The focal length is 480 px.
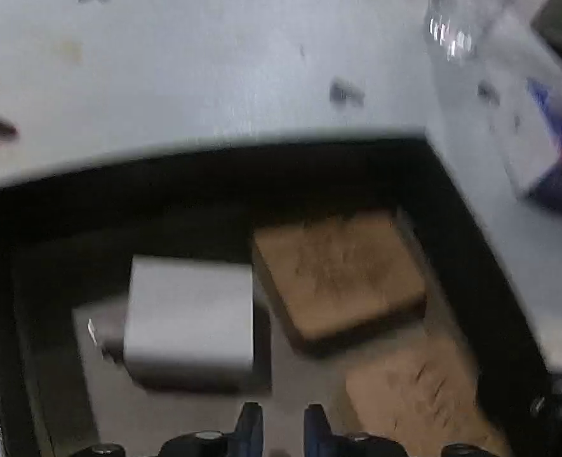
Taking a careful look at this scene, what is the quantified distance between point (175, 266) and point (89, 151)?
0.106 metres

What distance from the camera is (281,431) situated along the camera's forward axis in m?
0.191

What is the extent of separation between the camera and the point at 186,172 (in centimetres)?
18.9

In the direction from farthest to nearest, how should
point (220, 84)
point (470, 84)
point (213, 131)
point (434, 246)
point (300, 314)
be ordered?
point (470, 84)
point (220, 84)
point (213, 131)
point (434, 246)
point (300, 314)

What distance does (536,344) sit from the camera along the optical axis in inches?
6.77

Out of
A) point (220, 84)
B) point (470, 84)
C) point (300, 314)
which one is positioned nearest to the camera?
point (300, 314)

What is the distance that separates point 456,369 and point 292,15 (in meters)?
0.311

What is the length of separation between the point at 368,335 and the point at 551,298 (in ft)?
0.490

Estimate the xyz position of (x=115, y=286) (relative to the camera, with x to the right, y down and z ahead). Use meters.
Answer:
(-0.076, 0.025, 0.208)

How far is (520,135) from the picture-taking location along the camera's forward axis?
0.327 meters

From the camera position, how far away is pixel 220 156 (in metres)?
0.189

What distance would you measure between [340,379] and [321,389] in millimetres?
11

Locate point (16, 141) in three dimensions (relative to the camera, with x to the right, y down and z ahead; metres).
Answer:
(-0.153, -0.056, 0.243)

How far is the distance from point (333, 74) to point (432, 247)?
0.573 feet

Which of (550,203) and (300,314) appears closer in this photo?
(300,314)

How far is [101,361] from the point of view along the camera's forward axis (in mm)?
188

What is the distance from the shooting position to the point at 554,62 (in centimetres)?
50.4

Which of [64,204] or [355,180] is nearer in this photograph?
[64,204]

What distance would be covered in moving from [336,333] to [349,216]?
0.204 feet

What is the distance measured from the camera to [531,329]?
17.5 cm

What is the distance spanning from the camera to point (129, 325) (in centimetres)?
17.3

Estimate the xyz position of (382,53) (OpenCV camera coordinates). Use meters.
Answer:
(0.085, -0.152, 0.380)

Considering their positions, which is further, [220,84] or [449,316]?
[220,84]
